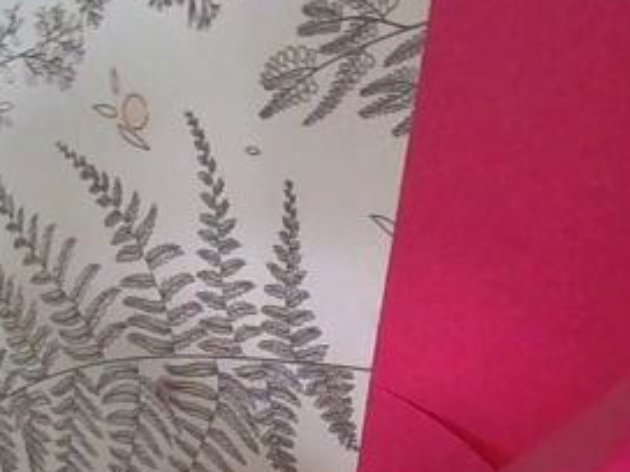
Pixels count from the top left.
1. What is the depth value of the point at [302, 362]? Round it. Reply in plain English.
It's 17 centimeters away.
2. Order the point at [221, 137] and the point at [47, 38] by distance to the camera: which is closest? Reply in plain English.
the point at [221, 137]
3. Which is more close to camera, the point at [399, 318] or the point at [195, 380]? Reply in plain English.
That's the point at [399, 318].
4. From this vantage point, how far off is the point at [237, 193]? Round it. Reply in plain English.
17 centimeters, roughly.
5. How far off is the point at [302, 362] from the point at [221, 137]? Round it. Reply in plain English.
Somewhere around 4 centimeters.
6. Could you estimate how far the point at [61, 68] is from the camera? Round it. Reply in plain English.
Close to 20 centimeters.
7. Distance from the point at [195, 380] to the point at [237, 193]? Round it. Reply in plain English.
Around 4 centimeters.
